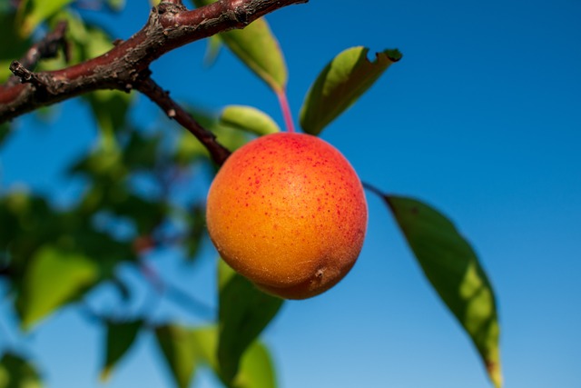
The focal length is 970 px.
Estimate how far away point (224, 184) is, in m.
0.27
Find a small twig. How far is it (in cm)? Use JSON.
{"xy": [183, 119], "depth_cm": 27.0}
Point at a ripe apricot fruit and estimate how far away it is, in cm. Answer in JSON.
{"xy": [288, 214], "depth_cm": 25.4}
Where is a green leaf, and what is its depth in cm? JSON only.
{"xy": [240, 318], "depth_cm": 30.7}
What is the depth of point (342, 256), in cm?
26.4
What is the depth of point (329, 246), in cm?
25.8
